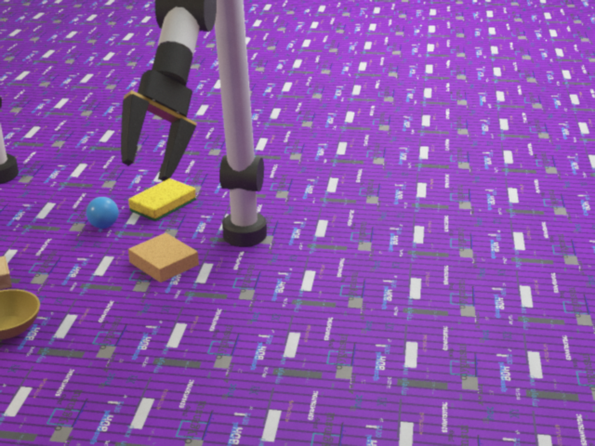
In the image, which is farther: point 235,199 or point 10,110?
point 10,110

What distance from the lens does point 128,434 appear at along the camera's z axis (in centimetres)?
115.1

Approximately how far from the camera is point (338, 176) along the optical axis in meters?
1.79

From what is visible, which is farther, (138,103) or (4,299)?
(4,299)

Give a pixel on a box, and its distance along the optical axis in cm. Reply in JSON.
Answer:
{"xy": [163, 257], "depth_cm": 147.6}

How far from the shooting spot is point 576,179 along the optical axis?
1768mm

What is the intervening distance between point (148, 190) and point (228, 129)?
11.97 inches

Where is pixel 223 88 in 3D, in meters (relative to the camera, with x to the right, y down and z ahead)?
(-0.116, -0.211, 1.413)

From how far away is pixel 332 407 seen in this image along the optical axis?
119.2cm

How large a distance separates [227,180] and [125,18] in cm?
143.8

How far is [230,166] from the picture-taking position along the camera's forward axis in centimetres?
149.9

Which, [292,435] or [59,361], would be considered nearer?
[292,435]

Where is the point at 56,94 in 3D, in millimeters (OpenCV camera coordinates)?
(-592, -316, 2203)

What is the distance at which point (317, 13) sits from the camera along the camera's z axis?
109.56 inches

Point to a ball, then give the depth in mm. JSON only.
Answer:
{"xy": [102, 212], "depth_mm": 1583}

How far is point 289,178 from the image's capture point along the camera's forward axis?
178.5 cm

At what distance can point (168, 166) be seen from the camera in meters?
1.06

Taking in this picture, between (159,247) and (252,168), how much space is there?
0.672ft

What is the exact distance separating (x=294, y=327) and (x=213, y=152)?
0.65 m
